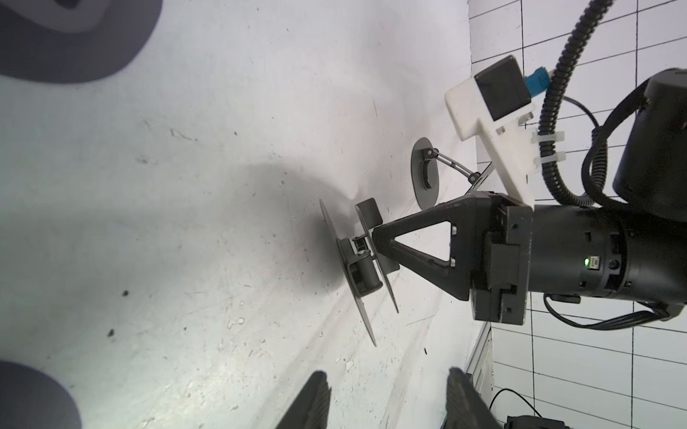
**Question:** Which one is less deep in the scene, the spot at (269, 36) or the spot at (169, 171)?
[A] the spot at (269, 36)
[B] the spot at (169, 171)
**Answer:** [B] the spot at (169, 171)

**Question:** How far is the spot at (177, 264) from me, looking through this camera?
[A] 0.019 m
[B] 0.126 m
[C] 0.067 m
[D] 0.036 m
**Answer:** [B] 0.126 m

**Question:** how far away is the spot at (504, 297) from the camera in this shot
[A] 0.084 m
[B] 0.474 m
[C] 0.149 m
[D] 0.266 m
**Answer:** [C] 0.149 m

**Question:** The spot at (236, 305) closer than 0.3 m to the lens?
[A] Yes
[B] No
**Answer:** [A] Yes

